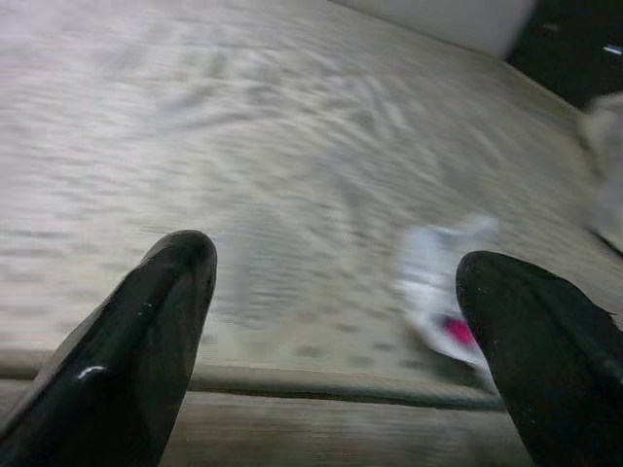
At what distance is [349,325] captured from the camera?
0.216 metres

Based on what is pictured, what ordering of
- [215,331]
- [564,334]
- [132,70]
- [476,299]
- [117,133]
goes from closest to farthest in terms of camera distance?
[564,334], [476,299], [215,331], [117,133], [132,70]

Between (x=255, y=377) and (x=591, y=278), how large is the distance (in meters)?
0.320

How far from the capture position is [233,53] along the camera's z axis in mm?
520

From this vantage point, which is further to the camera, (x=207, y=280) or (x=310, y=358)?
(x=310, y=358)

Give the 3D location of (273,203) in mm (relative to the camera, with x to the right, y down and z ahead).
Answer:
(-29, -21, 281)

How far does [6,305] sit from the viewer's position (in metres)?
0.166

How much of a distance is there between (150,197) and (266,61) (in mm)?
358

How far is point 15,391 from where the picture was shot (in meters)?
0.147

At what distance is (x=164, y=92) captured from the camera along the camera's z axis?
367 mm

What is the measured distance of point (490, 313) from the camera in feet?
0.291

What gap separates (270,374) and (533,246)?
28.9 centimetres

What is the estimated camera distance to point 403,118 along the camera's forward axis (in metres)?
0.529

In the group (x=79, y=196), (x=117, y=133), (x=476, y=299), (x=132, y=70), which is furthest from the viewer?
(x=132, y=70)

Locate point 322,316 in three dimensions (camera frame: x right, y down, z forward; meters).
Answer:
(0.005, 0.045, 0.215)

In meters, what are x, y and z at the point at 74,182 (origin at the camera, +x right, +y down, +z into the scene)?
(-0.145, -0.031, 0.238)

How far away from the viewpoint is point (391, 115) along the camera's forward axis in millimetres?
525

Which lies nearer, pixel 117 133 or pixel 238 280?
pixel 238 280

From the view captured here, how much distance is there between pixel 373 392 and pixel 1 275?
0.178 metres

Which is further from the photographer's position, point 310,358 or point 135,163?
point 135,163

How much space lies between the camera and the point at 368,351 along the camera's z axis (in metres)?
0.206

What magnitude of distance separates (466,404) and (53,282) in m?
0.209

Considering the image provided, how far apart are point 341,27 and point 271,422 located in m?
0.935
